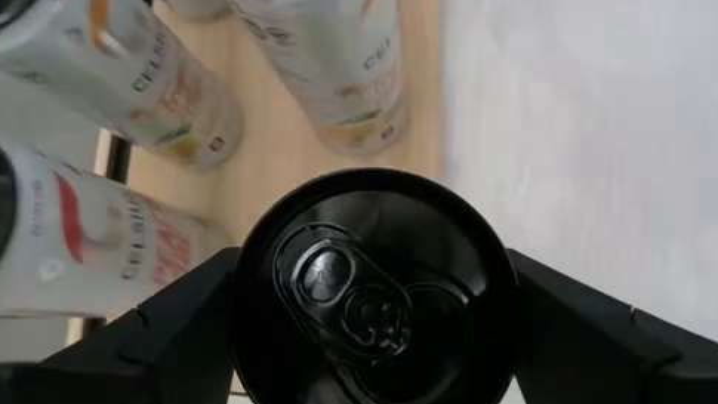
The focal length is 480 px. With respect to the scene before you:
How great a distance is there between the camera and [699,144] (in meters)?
0.284

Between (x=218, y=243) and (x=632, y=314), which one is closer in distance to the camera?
(x=632, y=314)

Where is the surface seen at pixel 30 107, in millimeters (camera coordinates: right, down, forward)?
(-955, -275, 1309)

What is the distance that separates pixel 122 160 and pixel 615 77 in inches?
12.19

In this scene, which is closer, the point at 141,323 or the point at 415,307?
the point at 141,323

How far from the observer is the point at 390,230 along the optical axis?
3.76 inches

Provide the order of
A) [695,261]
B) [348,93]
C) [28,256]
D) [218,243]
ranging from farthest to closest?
1. [695,261]
2. [218,243]
3. [348,93]
4. [28,256]

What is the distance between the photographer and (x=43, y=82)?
0.541 ft

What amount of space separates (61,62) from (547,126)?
0.260 m

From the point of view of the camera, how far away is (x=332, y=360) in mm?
92

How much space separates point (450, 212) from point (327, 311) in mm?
31

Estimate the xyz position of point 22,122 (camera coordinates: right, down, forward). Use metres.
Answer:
(-0.972, -0.230, 1.302)

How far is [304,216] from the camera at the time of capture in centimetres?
9.6

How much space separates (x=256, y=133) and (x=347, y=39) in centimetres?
12.9

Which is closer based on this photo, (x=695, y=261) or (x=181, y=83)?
(x=181, y=83)

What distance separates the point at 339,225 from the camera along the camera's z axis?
0.095 meters

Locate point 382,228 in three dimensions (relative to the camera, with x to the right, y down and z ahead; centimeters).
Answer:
(0.4, 0.5, 9.5)

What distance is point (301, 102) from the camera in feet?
0.687

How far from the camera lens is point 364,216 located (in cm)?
9.6

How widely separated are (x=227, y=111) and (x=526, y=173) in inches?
7.03

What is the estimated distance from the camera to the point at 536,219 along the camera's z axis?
28.9cm

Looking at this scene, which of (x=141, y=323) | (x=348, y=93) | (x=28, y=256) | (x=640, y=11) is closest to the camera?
(x=141, y=323)

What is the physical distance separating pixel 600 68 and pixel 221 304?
0.966 feet
